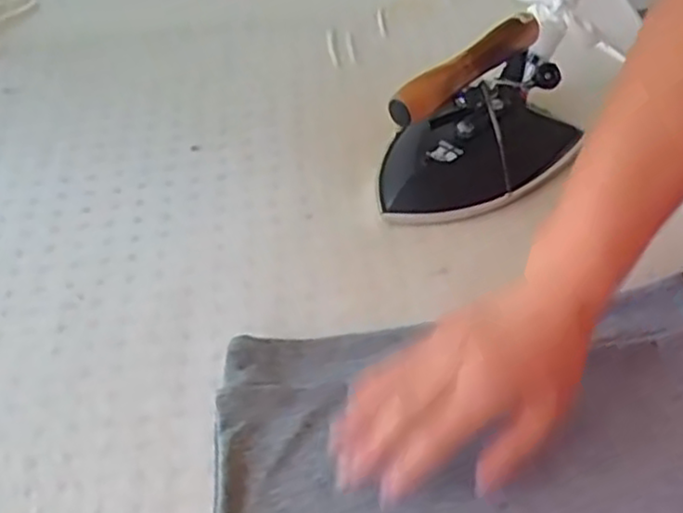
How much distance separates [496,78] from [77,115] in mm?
404

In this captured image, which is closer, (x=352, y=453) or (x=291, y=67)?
(x=352, y=453)

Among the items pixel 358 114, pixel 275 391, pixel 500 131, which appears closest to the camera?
pixel 275 391

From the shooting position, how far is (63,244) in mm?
647

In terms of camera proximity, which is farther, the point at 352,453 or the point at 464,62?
the point at 464,62

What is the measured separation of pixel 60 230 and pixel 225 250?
15.4cm

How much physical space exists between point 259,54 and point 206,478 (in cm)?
44.2

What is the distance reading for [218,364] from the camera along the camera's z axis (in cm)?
55.5

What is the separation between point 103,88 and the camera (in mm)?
733

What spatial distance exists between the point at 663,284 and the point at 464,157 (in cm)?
19.8

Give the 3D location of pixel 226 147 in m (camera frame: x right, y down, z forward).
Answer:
(-0.108, -0.104, 0.702)

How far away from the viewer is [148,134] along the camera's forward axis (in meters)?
0.707

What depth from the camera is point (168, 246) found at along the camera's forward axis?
629 millimetres

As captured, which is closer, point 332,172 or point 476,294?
point 476,294

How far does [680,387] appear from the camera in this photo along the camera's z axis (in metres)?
0.498

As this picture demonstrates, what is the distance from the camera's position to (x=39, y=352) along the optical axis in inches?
22.56

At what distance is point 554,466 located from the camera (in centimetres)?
46.8

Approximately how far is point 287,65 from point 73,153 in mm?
225

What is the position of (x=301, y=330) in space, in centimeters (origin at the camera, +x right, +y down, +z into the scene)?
(-3.0, 5.6, 56.1)

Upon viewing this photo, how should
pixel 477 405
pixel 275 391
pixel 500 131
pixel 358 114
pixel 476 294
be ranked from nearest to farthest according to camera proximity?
pixel 477 405, pixel 275 391, pixel 476 294, pixel 500 131, pixel 358 114

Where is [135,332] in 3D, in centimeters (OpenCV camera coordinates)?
(-15.9, 5.9, 57.8)

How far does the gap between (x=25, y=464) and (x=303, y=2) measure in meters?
0.527

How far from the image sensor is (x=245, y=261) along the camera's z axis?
1.998 feet
